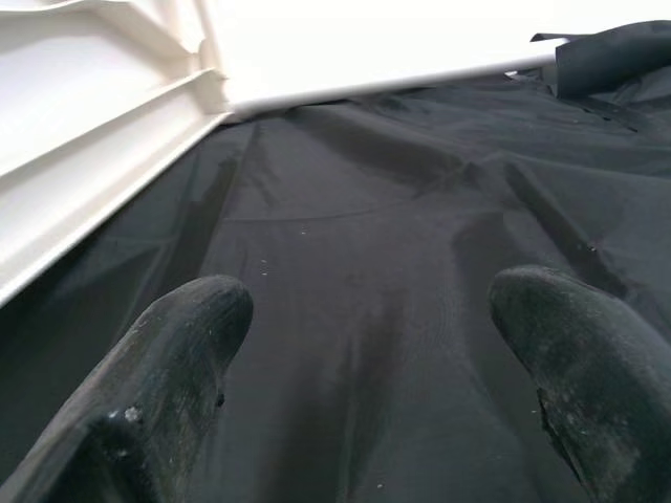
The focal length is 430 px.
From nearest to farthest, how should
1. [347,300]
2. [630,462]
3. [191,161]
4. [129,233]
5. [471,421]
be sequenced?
[630,462]
[471,421]
[347,300]
[129,233]
[191,161]

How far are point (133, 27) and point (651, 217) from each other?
36.0 centimetres

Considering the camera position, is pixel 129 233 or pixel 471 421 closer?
pixel 471 421

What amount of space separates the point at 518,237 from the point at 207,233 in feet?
0.58

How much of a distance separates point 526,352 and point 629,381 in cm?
2.6

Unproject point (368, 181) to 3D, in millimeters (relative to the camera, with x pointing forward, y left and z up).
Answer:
(304, -25, 46)

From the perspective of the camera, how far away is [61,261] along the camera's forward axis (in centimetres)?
24.1

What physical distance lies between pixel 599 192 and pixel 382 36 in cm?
37.9

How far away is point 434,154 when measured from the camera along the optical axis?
317 mm

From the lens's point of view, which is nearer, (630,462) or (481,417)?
(630,462)

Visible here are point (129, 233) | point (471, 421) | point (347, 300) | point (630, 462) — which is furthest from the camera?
point (129, 233)

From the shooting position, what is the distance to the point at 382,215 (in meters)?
0.26

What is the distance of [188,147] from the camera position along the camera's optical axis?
368 millimetres

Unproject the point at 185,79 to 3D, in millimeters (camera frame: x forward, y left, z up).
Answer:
(375, 131, 148)

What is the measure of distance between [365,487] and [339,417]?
2.5cm

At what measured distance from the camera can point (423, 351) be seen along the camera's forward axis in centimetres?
15.9

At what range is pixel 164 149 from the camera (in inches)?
13.64

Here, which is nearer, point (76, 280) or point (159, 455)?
point (159, 455)

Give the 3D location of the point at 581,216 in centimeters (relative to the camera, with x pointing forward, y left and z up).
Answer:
(22.8, -13.4, 1.6)

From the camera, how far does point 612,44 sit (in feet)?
1.14

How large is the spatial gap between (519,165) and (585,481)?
0.809ft

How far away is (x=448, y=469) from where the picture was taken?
11.9cm

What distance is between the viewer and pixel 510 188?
268 millimetres
